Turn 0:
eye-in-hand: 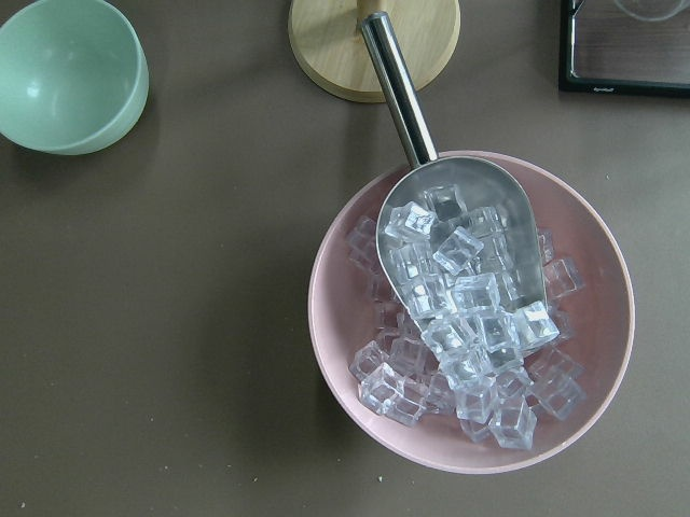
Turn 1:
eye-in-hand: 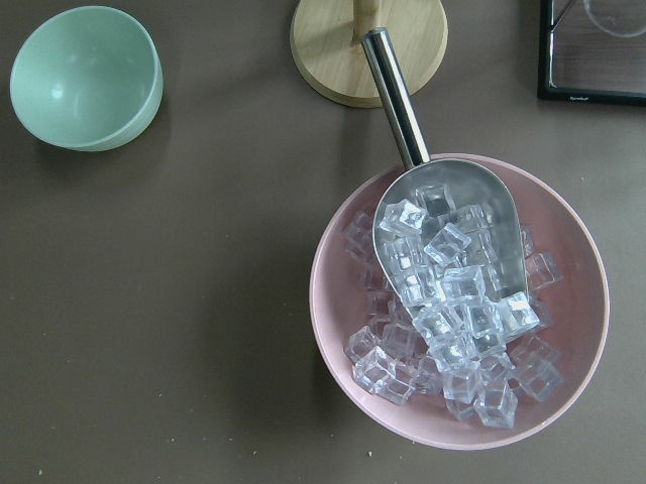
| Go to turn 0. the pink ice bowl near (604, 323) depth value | 320 millimeters |
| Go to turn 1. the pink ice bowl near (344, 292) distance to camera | 373 millimeters |
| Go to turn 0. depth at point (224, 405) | 402 millimeters |
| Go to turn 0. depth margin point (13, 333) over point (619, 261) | 119 millimeters |
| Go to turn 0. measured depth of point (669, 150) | 409 millimeters |
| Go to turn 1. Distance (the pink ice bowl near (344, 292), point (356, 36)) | 244 millimeters |
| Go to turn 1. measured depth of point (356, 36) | 439 millimeters |
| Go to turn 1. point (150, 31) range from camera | 473 millimeters |
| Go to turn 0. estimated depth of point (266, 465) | 392 millimeters |
